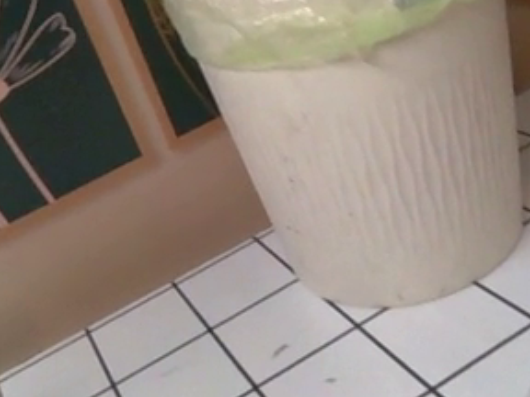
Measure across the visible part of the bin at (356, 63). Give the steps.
Physical span: about 22.1 cm
Opposite edges: (244, 159), (507, 32)
Span in pixels = sqrt((507 - 244)^2 + (159 - 32)^2) = 292 px
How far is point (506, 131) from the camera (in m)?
0.575
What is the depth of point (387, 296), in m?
0.608
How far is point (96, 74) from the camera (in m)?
0.739
